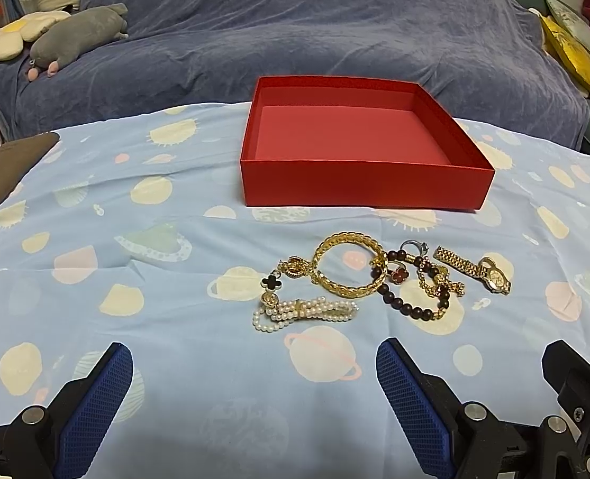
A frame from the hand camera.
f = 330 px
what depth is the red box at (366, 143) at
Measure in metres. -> Approx. 0.381 metres.
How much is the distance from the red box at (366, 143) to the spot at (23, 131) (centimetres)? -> Approx. 114.2 centimetres.
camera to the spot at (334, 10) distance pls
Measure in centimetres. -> Approx. 98.2 centimetres.
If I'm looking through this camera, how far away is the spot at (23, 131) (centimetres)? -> Approx. 80.9 centimetres.
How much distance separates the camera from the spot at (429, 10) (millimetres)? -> Approx. 987 millimetres.
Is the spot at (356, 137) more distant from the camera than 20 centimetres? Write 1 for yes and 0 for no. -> 1
